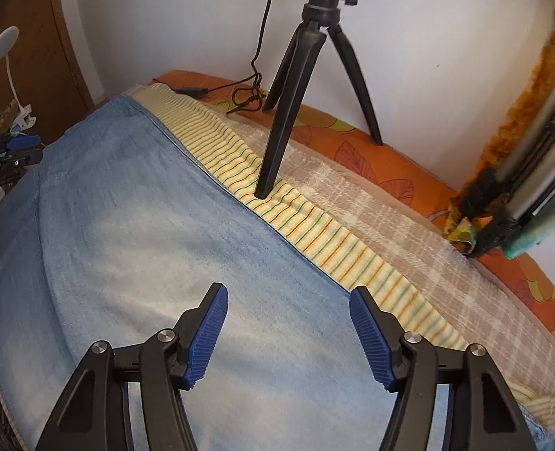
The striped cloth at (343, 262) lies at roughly 7.2 inches from the camera.
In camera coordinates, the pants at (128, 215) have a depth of 8.1 inches.
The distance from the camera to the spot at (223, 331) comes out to 6.2 inches.
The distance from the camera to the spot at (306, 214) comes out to 8.0 inches.
